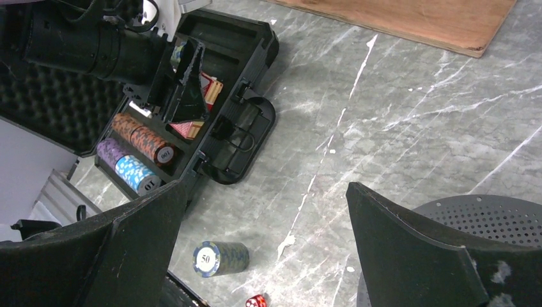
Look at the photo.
In camera coordinates, the surface at (258, 126) has a depth of 398mm.
In camera coordinates, the surface at (418, 233) has a depth of 78mm.
In camera coordinates, the surface at (121, 72) has a depth of 282mm.
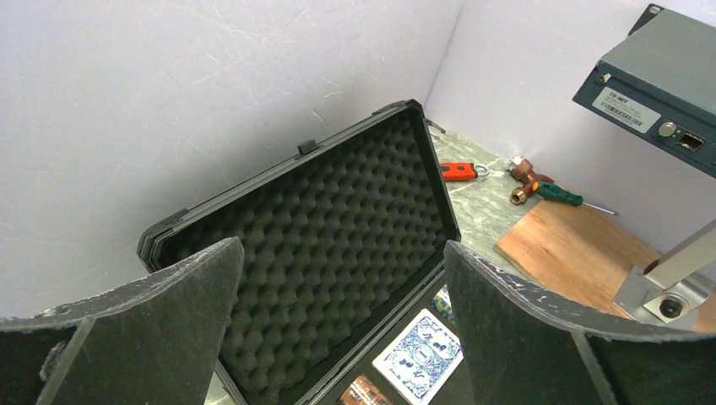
In camera coordinates, the surface at (592, 229) has a depth of 615mm.
In camera coordinates, the surface at (577, 68) has a depth of 568mm.
In camera coordinates, the surface at (224, 310) has a depth of 128mm.
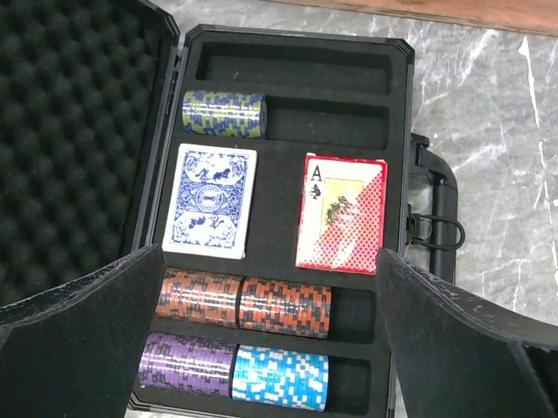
In camera coordinates, the surface at (384, 274) has a depth of 136mm.
In camera coordinates, the surface at (373, 241) has a depth of 289mm.
In camera coordinates, the surface at (272, 239) has a depth of 302mm.
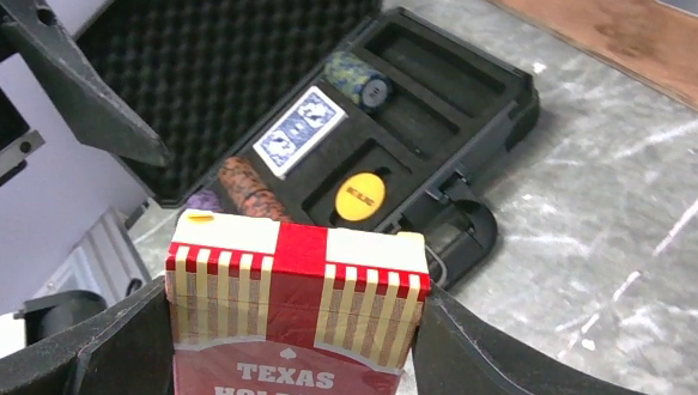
In camera coordinates, the surface at (684, 164) has a depth of 392mm.
In camera coordinates, the surface at (323, 127) has a depth of 508mm.
In camera coordinates, the surface at (443, 172) has a depth of 423mm.
